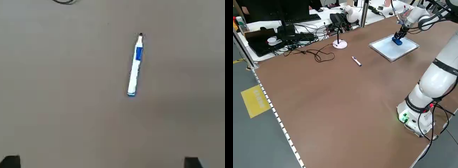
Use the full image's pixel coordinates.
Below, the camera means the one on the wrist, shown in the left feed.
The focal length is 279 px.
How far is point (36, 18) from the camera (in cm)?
58.9
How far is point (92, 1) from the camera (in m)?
0.585
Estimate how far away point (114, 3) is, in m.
0.586
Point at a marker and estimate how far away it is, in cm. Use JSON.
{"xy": [134, 64], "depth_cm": 59.4}
